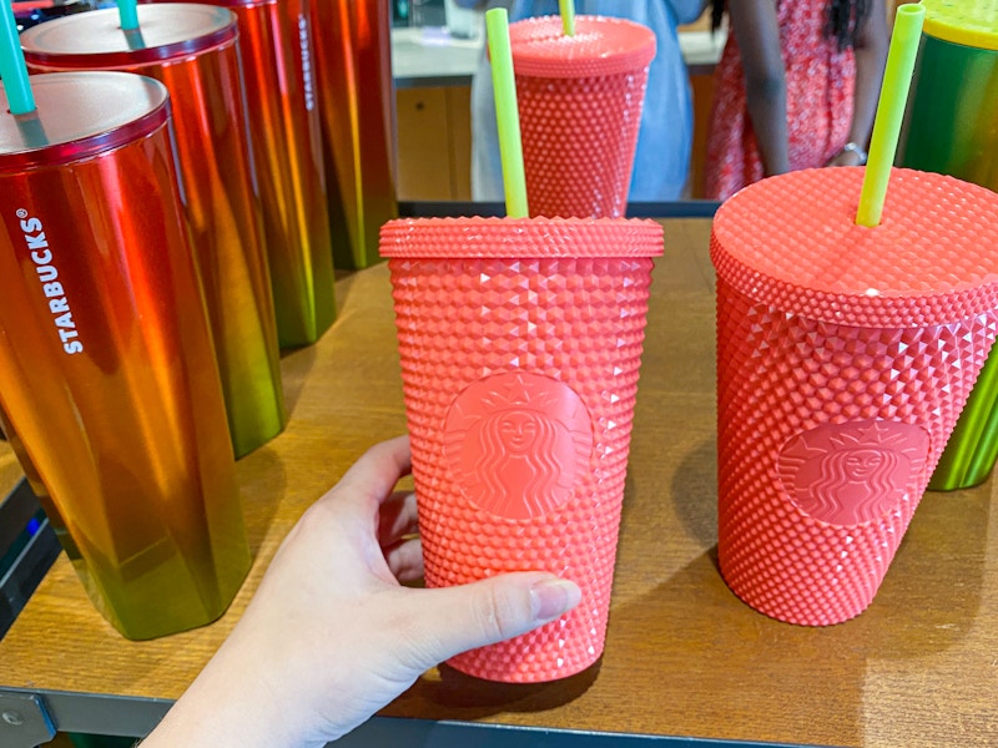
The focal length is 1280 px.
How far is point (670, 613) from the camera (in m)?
0.531
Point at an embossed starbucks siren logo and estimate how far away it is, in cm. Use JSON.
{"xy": [852, 469], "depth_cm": 46.2}
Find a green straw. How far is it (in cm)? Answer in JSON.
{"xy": [505, 112], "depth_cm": 47.0}
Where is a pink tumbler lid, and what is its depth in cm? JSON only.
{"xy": [518, 237], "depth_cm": 42.8}
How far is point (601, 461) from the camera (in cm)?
46.8
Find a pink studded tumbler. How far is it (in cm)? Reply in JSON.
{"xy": [523, 409], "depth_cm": 44.8}
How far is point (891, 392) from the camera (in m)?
0.441
